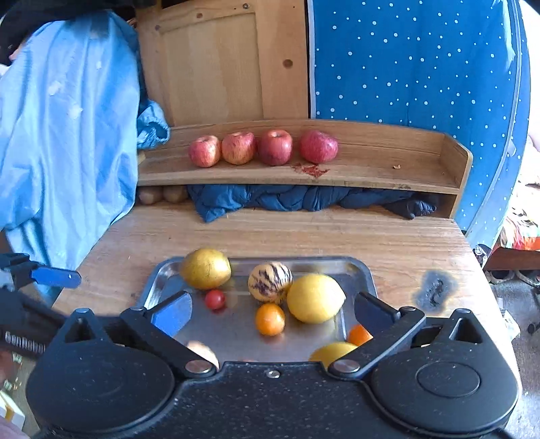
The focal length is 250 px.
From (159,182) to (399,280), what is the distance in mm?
455

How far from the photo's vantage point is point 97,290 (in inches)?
12.92

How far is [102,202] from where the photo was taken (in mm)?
417

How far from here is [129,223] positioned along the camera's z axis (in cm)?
46.1

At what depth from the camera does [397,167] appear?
44.1 centimetres

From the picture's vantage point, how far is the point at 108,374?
0.044 meters

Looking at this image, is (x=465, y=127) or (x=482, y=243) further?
(x=482, y=243)

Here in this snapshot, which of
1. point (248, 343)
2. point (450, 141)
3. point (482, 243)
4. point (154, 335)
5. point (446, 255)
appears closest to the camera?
point (154, 335)

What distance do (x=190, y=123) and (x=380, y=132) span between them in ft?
1.327

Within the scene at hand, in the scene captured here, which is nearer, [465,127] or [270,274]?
[270,274]

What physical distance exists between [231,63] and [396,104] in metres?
0.333

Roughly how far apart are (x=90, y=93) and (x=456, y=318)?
0.553 metres

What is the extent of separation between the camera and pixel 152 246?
40.4 centimetres

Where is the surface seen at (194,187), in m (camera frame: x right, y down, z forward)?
(-0.154, -0.086, 0.468)

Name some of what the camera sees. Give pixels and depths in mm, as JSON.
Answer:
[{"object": "steel tray", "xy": [363, 275], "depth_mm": 327}, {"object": "striped melon", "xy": [270, 282], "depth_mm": 281}, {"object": "yellow pear", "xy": [206, 268], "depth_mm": 301}, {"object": "blue dotted panel", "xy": [422, 68], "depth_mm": 343}, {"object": "dark blue cloth", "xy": [304, 199], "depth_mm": 458}, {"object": "cherry tomato", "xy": [215, 299], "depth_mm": 299}]

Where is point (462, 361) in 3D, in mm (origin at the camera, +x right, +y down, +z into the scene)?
(51, 35, 47)

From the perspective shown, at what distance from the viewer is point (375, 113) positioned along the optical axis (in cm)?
43.3

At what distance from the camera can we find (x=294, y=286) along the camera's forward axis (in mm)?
277
